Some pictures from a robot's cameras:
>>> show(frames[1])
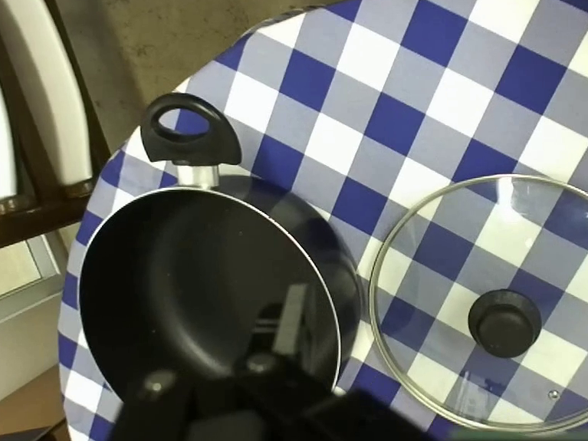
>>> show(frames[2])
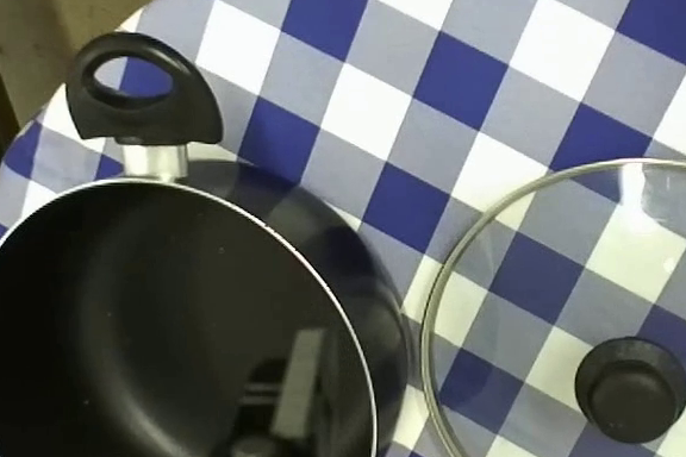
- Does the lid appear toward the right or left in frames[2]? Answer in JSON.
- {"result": "right"}
